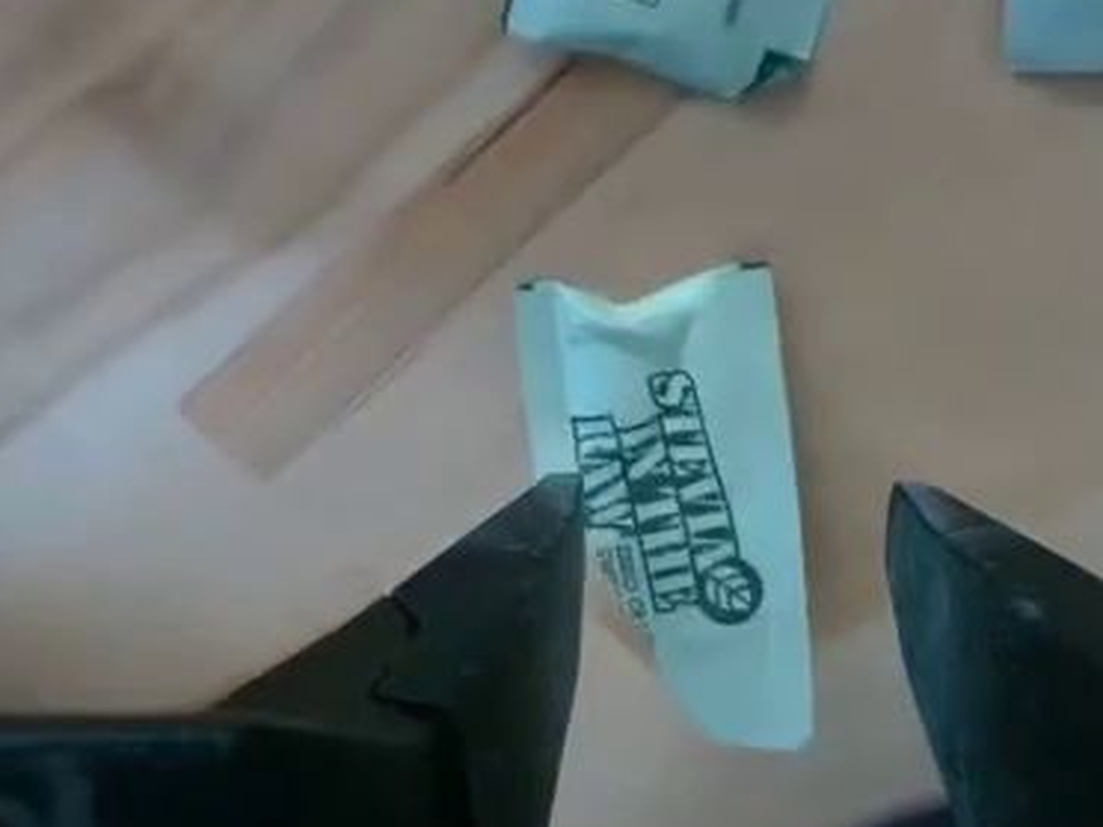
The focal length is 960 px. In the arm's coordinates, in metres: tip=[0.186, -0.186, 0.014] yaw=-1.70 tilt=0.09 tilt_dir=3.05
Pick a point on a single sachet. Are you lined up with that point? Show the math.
Single sachet: at (686, 502)
Spot straight below the gripper: (744, 482)
Error right in the image ≈ -0.007 m
Error up in the image ≈ -0.004 m
Image right, in the arm's axes = (cos(yaw), sin(yaw)) = (cos(-1.70), sin(-1.70)) = (-0.129, -0.992)
Image up, in the arm's axes = (-sin(yaw), cos(yaw)) = (0.992, -0.129)
Move = error right × image right + error up × image up = -0.007 × (-0.129, -0.992) + (-0.004) × (0.992, -0.129) = (-0.003, 0.007) m
Goal = tip + move = (0.186, -0.186) + (-0.003, 0.007) = (0.183, -0.179) m
Length of the move = √((-0.003)² + 0.007²) = 0.008 m
Lined up (within 0.02 m)? 0.008 < 0.02, so yes
